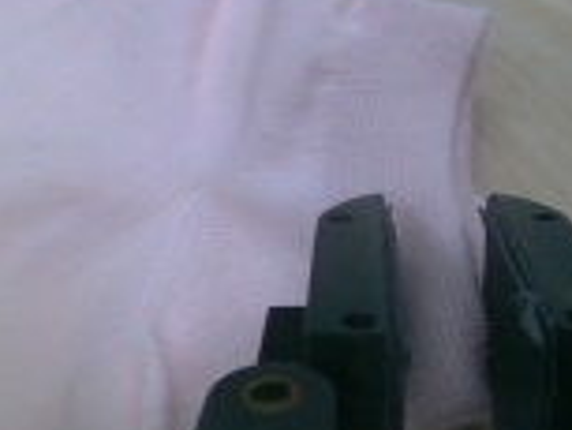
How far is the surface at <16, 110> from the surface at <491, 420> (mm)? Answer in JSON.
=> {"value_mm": 89}
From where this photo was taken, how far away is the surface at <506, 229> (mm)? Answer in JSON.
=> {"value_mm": 89}
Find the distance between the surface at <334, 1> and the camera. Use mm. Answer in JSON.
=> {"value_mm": 138}
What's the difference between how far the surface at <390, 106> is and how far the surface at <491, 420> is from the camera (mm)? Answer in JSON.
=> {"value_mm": 29}
